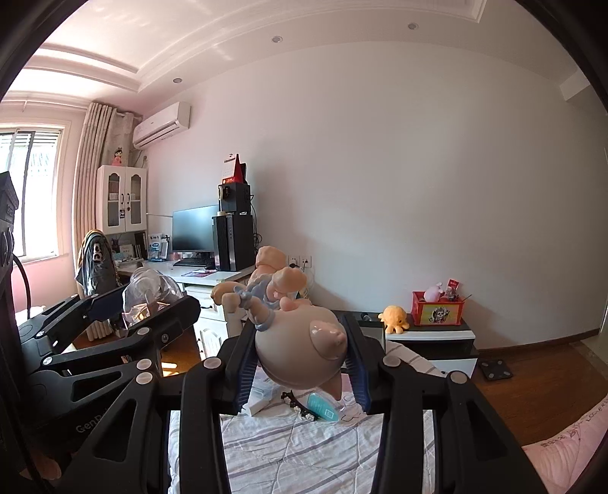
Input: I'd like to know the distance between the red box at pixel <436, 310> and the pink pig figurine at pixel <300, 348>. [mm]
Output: around 1455 mm
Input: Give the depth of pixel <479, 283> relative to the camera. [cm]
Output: around 130.4 cm
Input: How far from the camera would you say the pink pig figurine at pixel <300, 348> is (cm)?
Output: around 8.1 cm
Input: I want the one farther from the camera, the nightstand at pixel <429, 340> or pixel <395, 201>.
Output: pixel <395, 201>
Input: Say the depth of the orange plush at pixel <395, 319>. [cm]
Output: around 124.2 cm
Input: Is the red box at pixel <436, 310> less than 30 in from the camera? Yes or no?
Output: no
